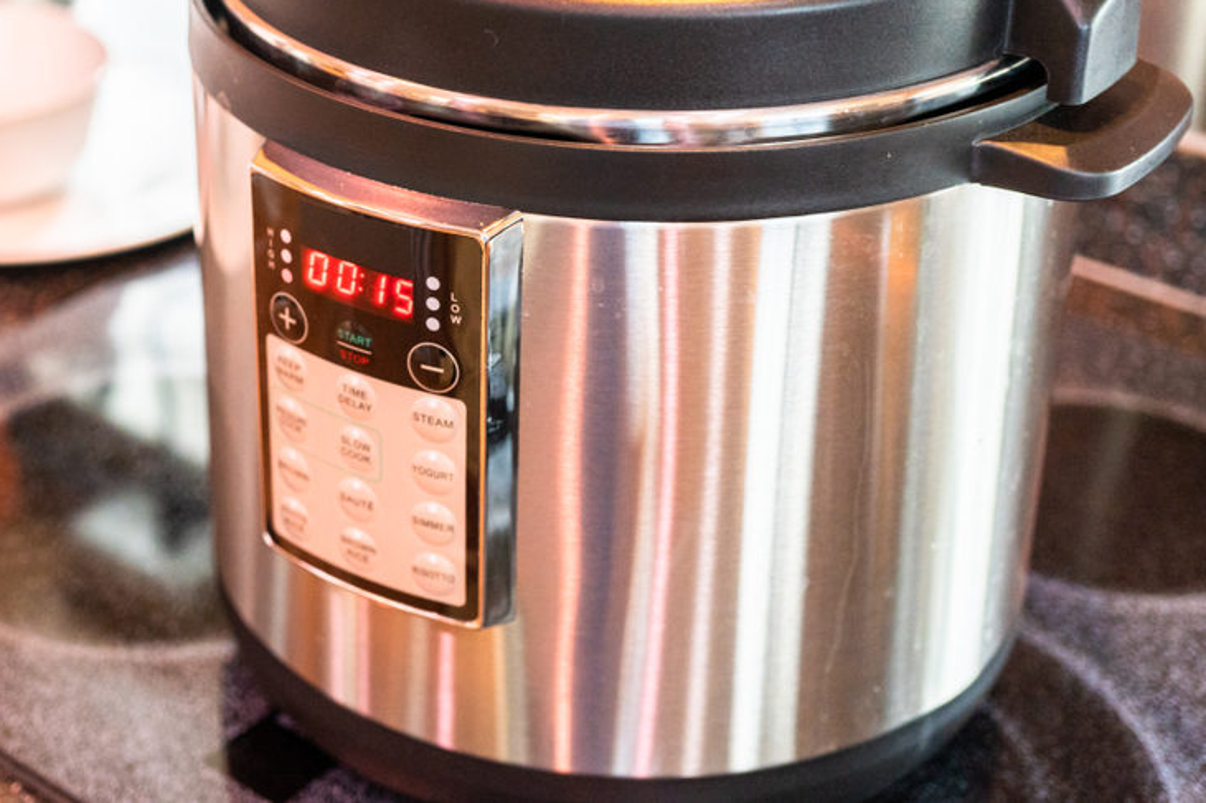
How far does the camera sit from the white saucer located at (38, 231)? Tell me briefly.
Somewhere near 1.21 metres.
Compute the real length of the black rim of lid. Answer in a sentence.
My estimate is 0.21 metres.
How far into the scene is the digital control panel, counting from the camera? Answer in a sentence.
The digital control panel sits about 0.81 metres away.
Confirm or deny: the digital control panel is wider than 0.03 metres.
Yes.
